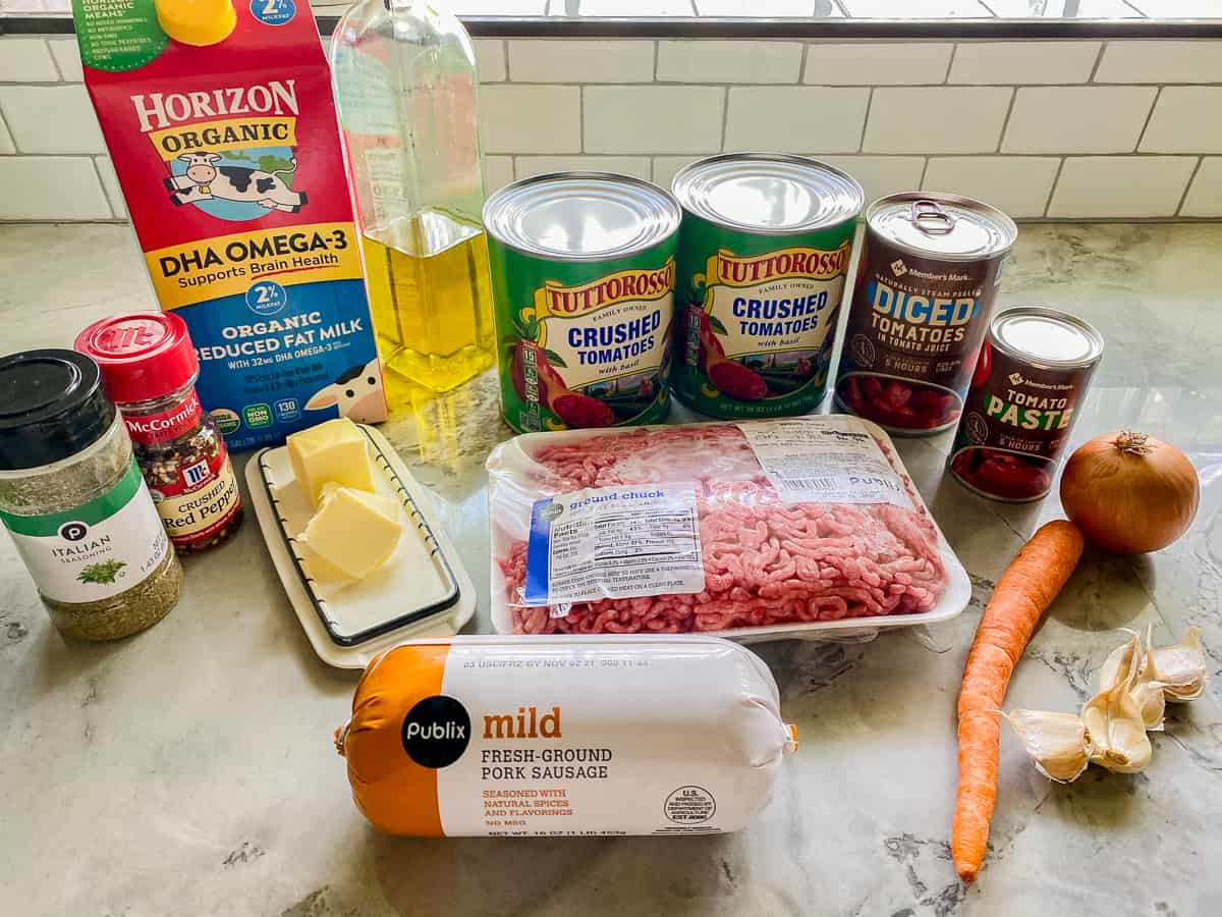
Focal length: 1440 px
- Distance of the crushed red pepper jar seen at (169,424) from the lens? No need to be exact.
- Roughly 66 cm from the viewpoint.
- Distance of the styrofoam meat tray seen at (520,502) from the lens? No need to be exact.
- Roughly 71 cm from the viewpoint.
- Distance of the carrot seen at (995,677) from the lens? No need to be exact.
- Roughly 65 cm from the viewpoint.
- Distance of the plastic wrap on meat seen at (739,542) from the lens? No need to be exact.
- Roughly 67 cm from the viewpoint.
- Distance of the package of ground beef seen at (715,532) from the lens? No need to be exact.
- Roughly 67 cm from the viewpoint.
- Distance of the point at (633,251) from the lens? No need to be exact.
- Roughly 70 cm from the viewpoint.
